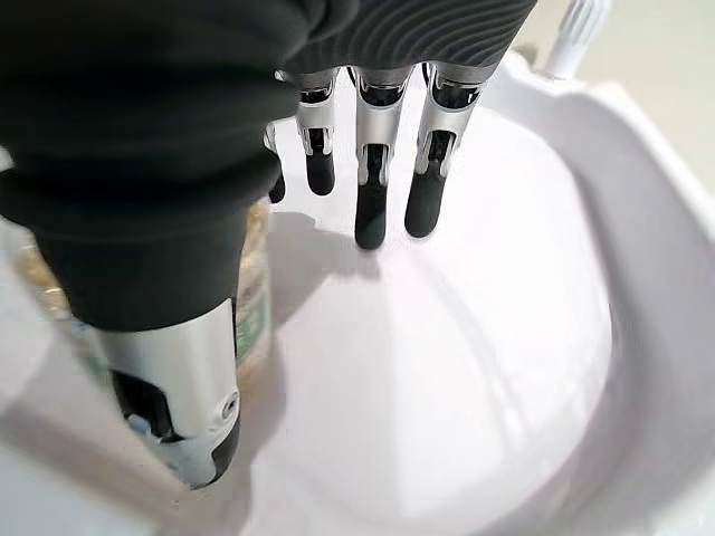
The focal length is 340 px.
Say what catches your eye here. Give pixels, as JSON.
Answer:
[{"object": "bottle", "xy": [254, 293]}]

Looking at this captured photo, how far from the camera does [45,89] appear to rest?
0.039 m

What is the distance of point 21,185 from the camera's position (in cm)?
4.4

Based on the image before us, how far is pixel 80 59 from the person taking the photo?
0.039 meters

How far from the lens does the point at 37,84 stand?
3.9 cm
